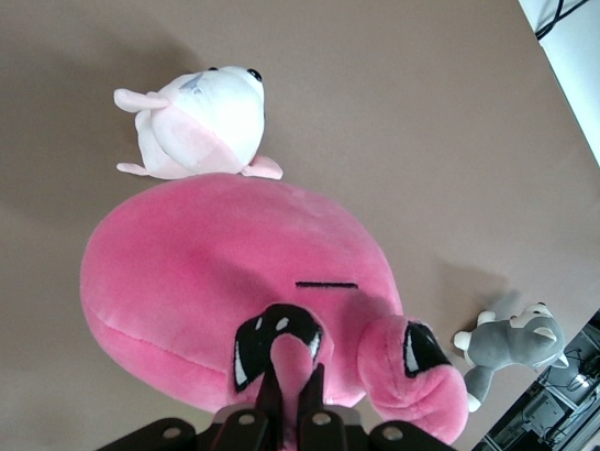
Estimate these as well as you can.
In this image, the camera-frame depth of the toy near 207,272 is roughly 19.6 centimetres.
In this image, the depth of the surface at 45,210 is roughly 50.5 centimetres.
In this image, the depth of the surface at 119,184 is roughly 52.4 centimetres.
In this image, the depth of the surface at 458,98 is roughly 66.1 centimetres.
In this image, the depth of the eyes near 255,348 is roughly 15.9 centimetres.
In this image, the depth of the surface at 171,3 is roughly 47.3 centimetres.
